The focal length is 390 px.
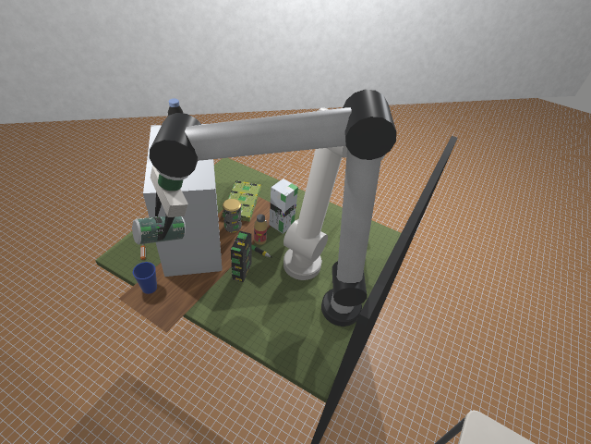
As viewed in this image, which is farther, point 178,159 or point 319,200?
point 319,200

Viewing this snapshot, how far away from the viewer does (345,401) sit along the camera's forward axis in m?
1.955

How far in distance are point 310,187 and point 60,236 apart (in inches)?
83.31

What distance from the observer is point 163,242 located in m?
1.202

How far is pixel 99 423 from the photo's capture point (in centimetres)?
179.5

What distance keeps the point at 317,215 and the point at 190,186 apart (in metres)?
0.385

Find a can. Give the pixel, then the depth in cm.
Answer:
(156,229), 99.2 cm

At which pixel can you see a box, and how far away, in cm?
(246, 197), 159.5 cm

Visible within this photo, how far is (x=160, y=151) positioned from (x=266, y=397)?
5.009 ft

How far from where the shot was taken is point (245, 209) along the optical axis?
1.546 metres

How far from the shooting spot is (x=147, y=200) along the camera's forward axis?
107.2 cm

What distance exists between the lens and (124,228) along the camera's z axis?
2633 mm

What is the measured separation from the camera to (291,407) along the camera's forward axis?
1914 mm

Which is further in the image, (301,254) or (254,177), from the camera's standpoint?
(254,177)

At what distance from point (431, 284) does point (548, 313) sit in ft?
2.384

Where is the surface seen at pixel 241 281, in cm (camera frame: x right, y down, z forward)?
(-18.5, 20.4, 133.0)

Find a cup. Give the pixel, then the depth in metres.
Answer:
(144, 272), 1.262 metres

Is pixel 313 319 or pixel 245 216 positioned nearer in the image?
pixel 313 319

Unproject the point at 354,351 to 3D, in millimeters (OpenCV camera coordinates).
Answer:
(127, 280, 839)

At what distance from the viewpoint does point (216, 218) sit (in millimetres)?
1172

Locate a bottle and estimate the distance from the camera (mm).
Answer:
[260,229], 1398 mm
